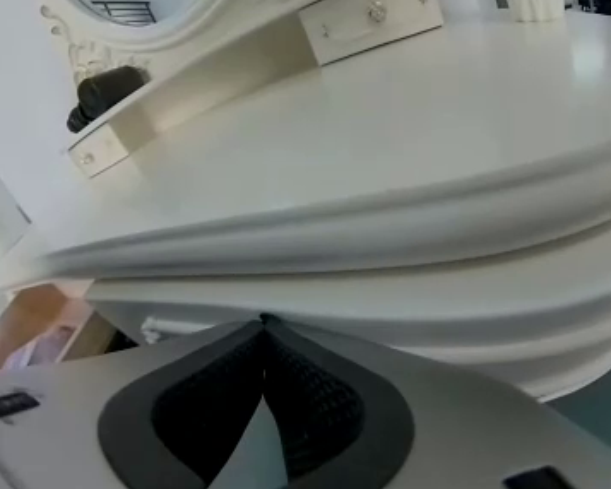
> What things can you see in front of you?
White dresser, small drawers, open drawer, mirror, dark cylindrical object
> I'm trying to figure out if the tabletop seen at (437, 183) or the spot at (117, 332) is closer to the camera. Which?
The tabletop seen at (437, 183).
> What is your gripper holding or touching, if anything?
Nothing appears to be held in the gripper.
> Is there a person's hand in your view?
No, none is visible.
